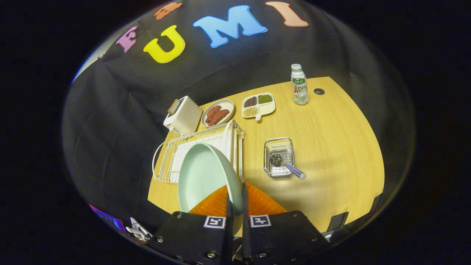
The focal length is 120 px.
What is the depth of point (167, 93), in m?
0.74
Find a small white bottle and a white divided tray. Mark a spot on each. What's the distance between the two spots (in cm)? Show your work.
Small white bottle: pixel (299, 84), depth ≈ 35.8 cm
White divided tray: pixel (258, 105), depth ≈ 52.6 cm
Difference in the image plane ≈ 13.9 cm
Depth difference = 52.6 - 35.8 = 16.8 cm
Distance = √(difference in the image plane² + depth difference²) = √(13.9² + 16.8²) = 21.8 cm
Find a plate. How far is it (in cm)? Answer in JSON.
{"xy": [204, 177], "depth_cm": 20.9}
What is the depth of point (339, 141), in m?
0.30
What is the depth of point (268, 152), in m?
0.36
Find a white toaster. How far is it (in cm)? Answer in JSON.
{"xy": [183, 115], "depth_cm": 55.8}
